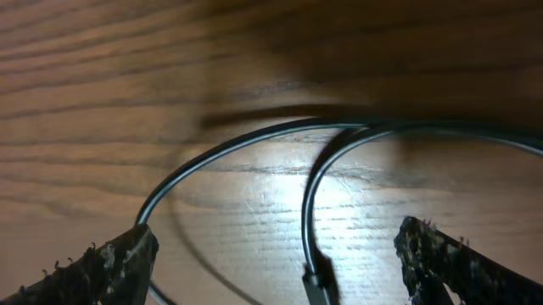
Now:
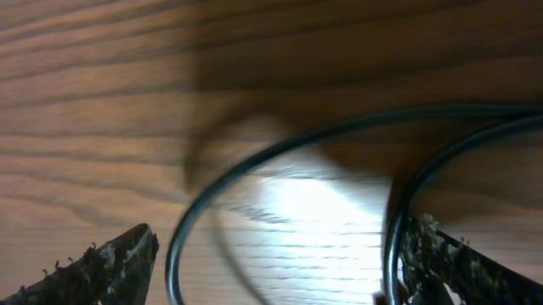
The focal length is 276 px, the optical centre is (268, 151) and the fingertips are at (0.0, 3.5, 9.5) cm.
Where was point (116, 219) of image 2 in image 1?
[84, 212]
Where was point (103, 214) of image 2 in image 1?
[73, 208]
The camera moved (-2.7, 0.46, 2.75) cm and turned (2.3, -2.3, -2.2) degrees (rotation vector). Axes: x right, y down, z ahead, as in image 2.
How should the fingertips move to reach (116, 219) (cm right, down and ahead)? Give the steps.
In image 1: (84, 212)
Lens distortion: small, but the shift is too small to rely on once the turn is undone
Depth by eye: about 13.2 cm
Right of the camera = (x - centre x) * depth / focal length = (116 - 268) * 13.2 / 276 = -7.3 cm
Down from the camera = (y - centre y) * depth / focal length = (219 - 151) * 13.2 / 276 = 3.3 cm
From the fingertips = (right, down, depth) - fingertips = (-7.3, 3.3, 13.2) - (0.0, 3.5, 9.5) = (-7.3, -0.2, 3.7) cm
Is that point where the fingertips would close? no
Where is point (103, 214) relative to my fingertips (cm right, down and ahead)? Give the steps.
In image 1: (73, 208)
Lens distortion: small
With the camera's turn undone = (73, 208) rotated by (-2.3, 2.3, 2.2) degrees = (85, 211)
Parallax in x = 85 - 103 = -18 px
Pixels from centre = 85 - 268 = -183 px
Depth = (focal length * move right - pixels from centre * move ahead) / parallax = (276 * (-2.7) - (-183) * 2.75) / (-18) = (-745.2 - (-503.25)) / (-18) = -241.95 / (-18) = 13.4 cm
Right of the camera = (x - centre x) * depth / focal length = (103 - 268) * 13.4 / 276 = -8.0 cm
Down from the camera = (y - centre y) * depth / focal length = (214 - 151) * 13.4 / 276 = 3.1 cm
From the fingertips = (right, down, depth) - fingertips = (-8.0, 3.1, 13.4) - (0.0, 3.5, 9.5) = (-8.0, -0.4, 3.9) cm
Is that point where the fingertips would close? no
